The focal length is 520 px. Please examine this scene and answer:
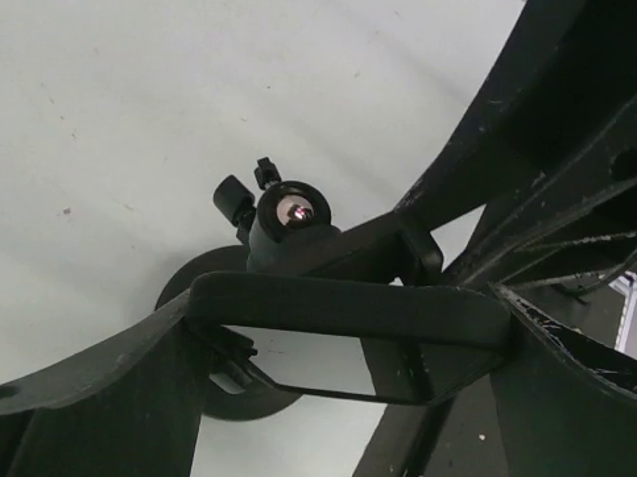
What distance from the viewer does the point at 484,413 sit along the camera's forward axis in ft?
1.234

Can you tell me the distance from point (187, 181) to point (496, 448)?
29.6 cm

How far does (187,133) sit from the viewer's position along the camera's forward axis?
0.391 meters

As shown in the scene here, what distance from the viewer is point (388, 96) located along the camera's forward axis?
0.470 metres

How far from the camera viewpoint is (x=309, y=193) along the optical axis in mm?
193

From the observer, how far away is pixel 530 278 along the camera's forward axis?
7.10 inches

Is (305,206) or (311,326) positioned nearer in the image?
(311,326)

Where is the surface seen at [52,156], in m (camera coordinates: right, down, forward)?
(-0.177, -0.055, 0.353)

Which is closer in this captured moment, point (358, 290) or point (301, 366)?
point (358, 290)

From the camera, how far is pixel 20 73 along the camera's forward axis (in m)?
0.368

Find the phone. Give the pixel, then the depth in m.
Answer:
[352,306], 0.108 m

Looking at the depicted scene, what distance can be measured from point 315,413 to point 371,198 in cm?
17.3

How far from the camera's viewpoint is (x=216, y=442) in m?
0.317

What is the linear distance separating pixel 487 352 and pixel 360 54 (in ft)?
1.377

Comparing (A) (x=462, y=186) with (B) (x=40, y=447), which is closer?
(B) (x=40, y=447)

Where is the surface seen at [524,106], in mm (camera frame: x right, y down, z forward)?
(65, -42, 157)

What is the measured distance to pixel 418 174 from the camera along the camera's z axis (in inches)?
17.56

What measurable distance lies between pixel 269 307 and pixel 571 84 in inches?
4.81
